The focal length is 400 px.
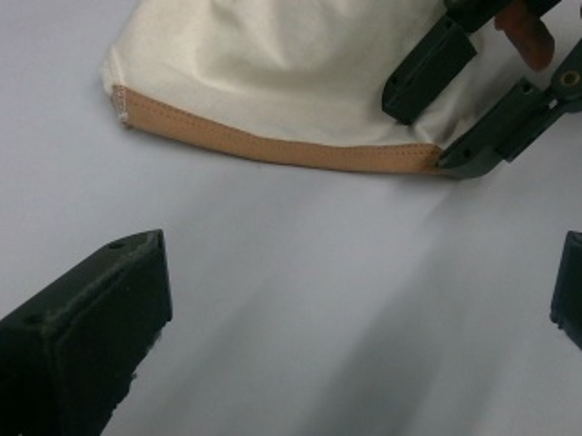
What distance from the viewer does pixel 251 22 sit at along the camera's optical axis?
0.520ft

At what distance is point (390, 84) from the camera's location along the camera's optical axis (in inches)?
6.09

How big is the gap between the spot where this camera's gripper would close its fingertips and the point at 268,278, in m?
0.037

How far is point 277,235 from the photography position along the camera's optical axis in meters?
0.142

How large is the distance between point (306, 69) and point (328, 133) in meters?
0.026

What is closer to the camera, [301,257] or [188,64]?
[301,257]

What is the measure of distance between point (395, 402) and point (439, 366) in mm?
19

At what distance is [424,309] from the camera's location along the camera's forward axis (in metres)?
0.133

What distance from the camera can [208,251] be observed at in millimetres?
136

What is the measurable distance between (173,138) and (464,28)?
12.1 cm

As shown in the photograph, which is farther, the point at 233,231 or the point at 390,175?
the point at 390,175

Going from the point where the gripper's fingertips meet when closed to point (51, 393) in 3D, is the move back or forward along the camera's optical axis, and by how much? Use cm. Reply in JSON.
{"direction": "back", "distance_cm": 5.6}

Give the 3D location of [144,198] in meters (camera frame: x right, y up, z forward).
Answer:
(-0.051, 0.007, 0.144)

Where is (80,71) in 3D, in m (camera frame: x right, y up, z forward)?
(-0.087, 0.061, 0.171)

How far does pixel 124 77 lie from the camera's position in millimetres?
152

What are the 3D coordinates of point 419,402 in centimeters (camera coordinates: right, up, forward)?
(4.0, -5.7, 11.8)

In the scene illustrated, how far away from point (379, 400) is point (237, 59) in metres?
0.136

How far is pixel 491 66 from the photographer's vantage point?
20.4 cm

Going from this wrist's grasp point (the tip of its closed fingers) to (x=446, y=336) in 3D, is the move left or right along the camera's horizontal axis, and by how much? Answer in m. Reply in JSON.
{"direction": "right", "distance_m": 0.033}

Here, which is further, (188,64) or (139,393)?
(188,64)

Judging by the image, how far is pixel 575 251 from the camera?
6.9cm

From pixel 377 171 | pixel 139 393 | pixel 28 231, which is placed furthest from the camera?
pixel 377 171

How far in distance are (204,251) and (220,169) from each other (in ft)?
0.114

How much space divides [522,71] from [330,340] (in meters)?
0.183

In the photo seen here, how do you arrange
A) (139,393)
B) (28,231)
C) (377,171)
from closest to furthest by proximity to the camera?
1. (139,393)
2. (28,231)
3. (377,171)

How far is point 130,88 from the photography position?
0.151 metres

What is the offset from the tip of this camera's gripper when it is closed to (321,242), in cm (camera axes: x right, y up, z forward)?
(-0.9, -0.1, 3.0)
